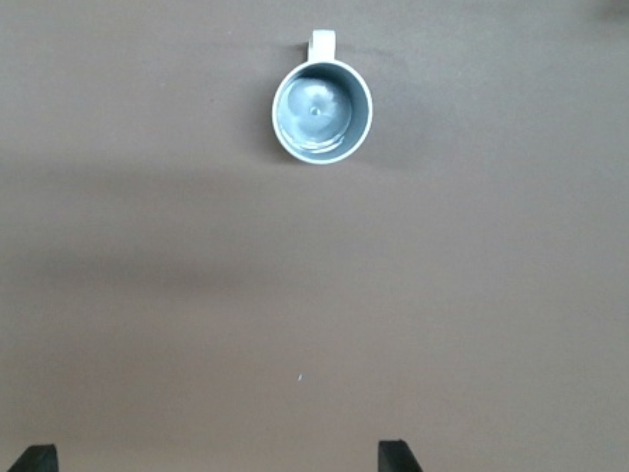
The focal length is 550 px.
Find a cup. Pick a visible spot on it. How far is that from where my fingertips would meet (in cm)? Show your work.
Where the fingertips would meet: pixel (220, 450), depth ≈ 16.4 cm
Cup: pixel (323, 110), depth ≈ 53.1 cm
Ahead = object depth - fingertip depth = 53.1 - 16.4 = 36.7 cm
Right of the fingertips ≈ 7.7 cm
Down from the fingertips ≈ -19.9 cm
Straight-line distance = √(ahead² + right² + down²) = √(36.7² + 7.7² + (-19.9)²) = 42.5 cm
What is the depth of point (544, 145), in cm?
53.4
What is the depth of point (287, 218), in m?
0.56
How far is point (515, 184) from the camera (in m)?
0.55
